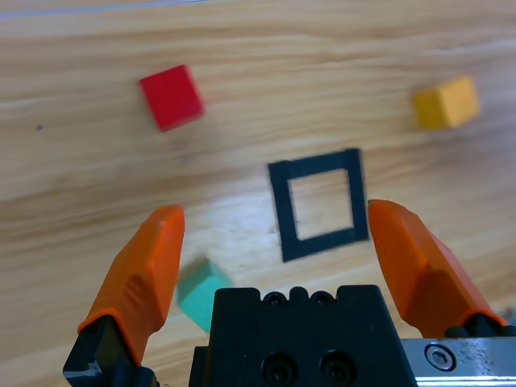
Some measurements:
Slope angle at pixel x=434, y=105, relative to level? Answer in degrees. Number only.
87
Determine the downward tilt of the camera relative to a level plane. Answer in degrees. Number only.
76
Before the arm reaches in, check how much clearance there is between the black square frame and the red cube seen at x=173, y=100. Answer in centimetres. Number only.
8.3
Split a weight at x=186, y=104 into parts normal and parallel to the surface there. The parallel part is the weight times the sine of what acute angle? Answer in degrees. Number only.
0
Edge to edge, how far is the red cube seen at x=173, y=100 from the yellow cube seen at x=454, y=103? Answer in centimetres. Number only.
22.1
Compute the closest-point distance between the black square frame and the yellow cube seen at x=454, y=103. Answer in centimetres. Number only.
7.3
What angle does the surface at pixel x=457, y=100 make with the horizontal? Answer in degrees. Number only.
0
